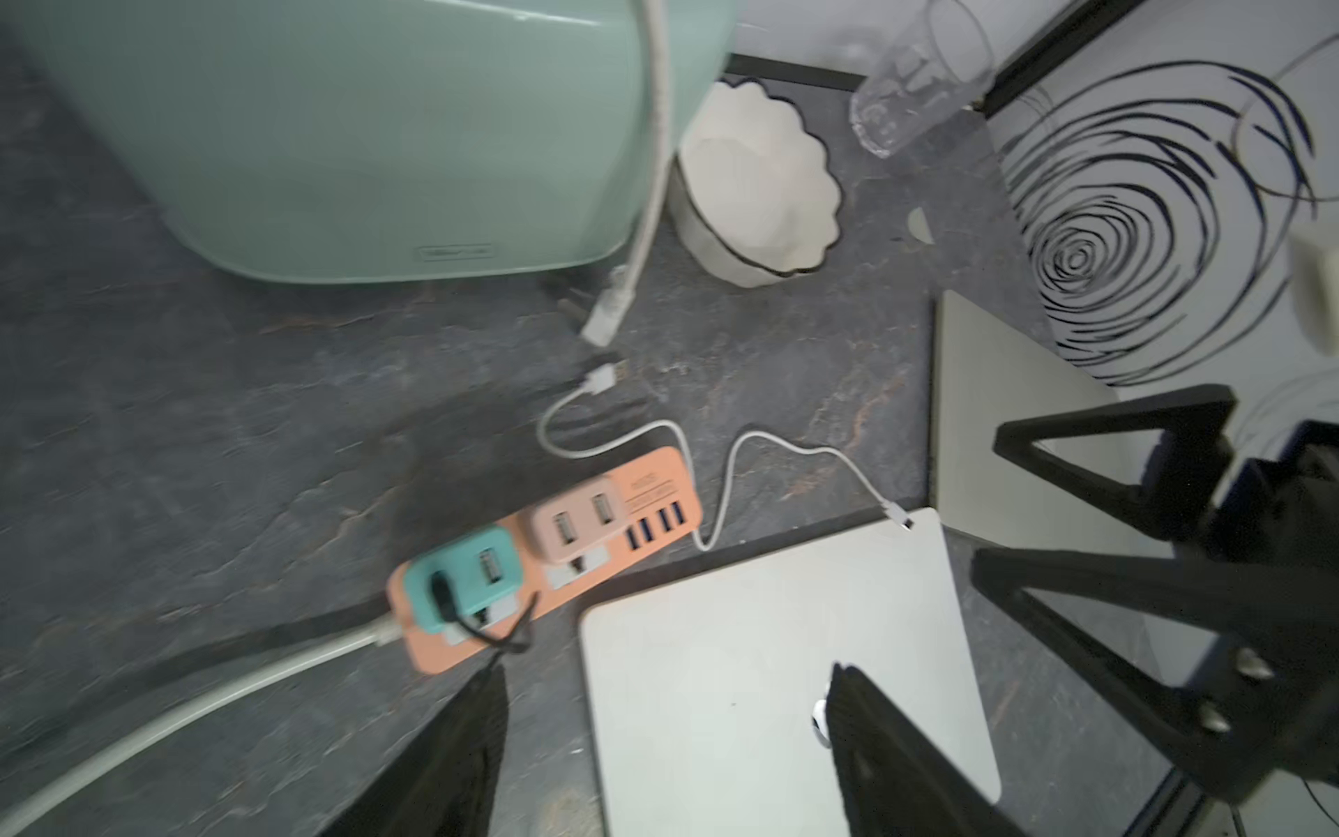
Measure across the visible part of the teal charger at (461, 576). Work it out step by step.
Actual size ≈ 2.7 cm
Endpoints: (448, 544), (477, 612)
Apparent size = √((477 - 448)² + (612 - 544)²) = 74 px
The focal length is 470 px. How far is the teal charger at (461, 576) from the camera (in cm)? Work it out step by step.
Distance = focal length × actual size / apparent size = 470 × 2.7 / 74 = 17.1 cm
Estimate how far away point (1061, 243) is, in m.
0.570
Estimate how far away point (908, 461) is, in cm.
40.2
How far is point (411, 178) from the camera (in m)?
0.179
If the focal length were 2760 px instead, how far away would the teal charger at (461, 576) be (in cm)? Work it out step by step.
Distance = focal length × actual size / apparent size = 2760 × 2.7 / 74 = 100.7 cm
